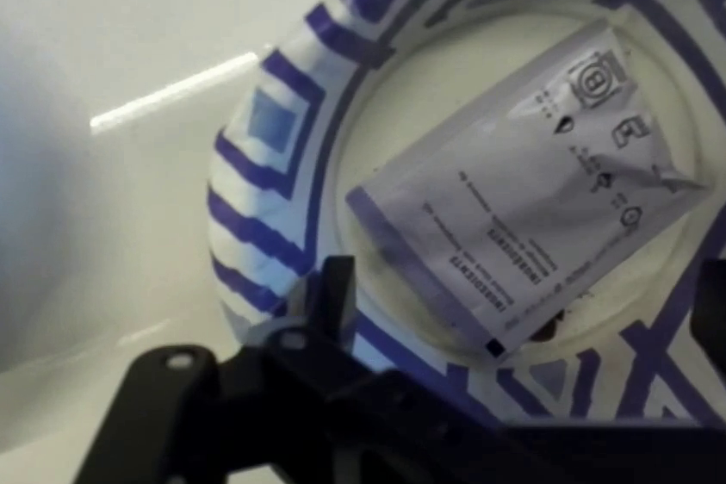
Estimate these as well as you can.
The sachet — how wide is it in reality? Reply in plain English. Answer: Close to 79 mm.
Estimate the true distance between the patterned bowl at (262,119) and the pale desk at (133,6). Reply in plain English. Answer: About 51 mm.
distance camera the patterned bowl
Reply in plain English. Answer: Approximately 123 mm.
